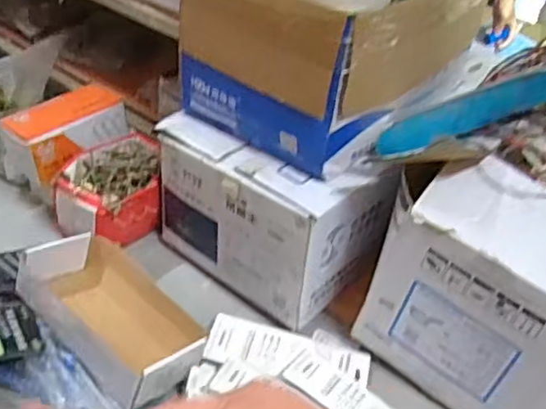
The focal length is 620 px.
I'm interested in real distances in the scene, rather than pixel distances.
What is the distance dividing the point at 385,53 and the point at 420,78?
0.408 feet

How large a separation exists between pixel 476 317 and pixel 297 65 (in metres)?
0.371

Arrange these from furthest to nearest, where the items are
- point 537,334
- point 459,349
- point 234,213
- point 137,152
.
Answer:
point 137,152 > point 234,213 > point 459,349 > point 537,334

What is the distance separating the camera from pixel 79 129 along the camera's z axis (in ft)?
3.286

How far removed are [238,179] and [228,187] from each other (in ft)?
0.093

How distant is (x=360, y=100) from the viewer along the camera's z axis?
0.791 metres

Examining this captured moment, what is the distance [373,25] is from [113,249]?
49.6 centimetres

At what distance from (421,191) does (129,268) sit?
0.447m

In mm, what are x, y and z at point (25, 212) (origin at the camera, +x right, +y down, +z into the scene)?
(-430, 13, 1078)

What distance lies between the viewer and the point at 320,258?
85.0 cm

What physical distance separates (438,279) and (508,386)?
16.6cm

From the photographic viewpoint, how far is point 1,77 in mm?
1124

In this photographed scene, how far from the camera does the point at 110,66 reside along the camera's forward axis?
50.29 inches

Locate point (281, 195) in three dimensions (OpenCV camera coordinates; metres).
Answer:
(0.010, -0.013, 0.811)

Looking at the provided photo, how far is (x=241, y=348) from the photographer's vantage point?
887mm

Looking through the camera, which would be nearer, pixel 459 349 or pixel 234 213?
pixel 459 349

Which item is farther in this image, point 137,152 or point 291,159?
point 137,152

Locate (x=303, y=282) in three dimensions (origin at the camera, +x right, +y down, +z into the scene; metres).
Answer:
(0.041, 0.105, 0.852)

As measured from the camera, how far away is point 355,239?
3.053ft

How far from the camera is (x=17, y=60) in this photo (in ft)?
3.724

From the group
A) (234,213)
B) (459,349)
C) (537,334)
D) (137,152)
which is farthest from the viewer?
(137,152)

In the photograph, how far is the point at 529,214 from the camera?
2.380 ft

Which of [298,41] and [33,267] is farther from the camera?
[33,267]
